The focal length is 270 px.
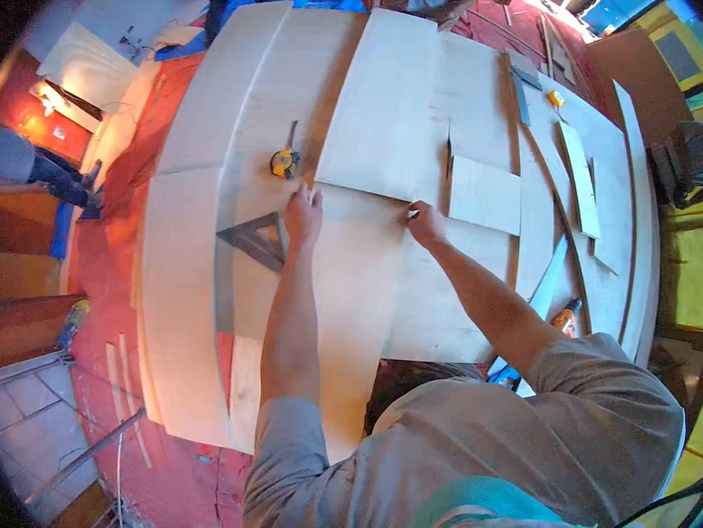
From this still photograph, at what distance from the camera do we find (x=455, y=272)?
0.51 metres

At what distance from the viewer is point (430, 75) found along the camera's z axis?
70.2 cm

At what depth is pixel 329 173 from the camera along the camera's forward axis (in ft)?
2.15

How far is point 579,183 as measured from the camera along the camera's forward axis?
68.6 cm

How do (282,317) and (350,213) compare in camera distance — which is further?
(350,213)

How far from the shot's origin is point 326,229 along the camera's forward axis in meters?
0.68

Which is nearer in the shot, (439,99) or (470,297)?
(470,297)

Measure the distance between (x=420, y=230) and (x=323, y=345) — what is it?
0.39 meters

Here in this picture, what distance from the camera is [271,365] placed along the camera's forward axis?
36.7 cm

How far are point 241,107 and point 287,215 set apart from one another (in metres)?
0.43

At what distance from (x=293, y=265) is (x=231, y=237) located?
11.15 inches

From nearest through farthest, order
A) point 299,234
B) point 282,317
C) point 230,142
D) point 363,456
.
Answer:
point 363,456, point 282,317, point 299,234, point 230,142

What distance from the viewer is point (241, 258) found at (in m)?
0.68

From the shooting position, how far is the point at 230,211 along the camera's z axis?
665 millimetres

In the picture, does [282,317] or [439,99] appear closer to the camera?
[282,317]

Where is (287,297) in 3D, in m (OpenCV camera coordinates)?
(-0.109, 0.057, 0.453)

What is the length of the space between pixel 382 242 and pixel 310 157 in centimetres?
29.1

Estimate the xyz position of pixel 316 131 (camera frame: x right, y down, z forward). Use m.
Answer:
(-0.099, -0.359, 0.668)

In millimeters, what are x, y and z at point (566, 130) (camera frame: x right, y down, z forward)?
(832, -542, 716)

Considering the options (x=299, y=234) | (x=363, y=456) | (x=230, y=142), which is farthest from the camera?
(x=230, y=142)

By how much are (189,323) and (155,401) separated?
0.49m

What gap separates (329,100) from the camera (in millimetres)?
669

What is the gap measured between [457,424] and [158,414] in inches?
33.97
